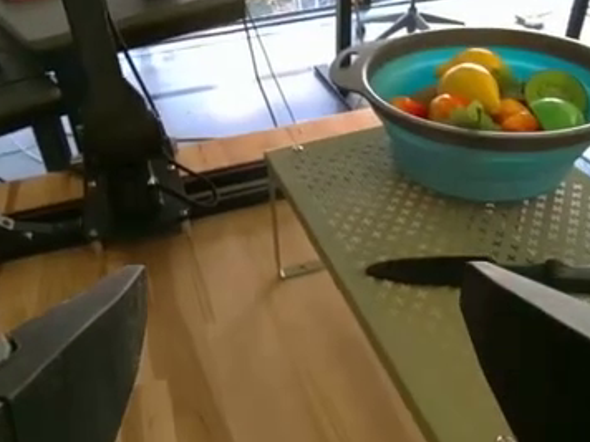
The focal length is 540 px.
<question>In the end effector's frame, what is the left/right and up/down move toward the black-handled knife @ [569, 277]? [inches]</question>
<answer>7.0 right / 4.3 down</answer>
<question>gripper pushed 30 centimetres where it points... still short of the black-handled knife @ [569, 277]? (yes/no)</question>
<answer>no</answer>
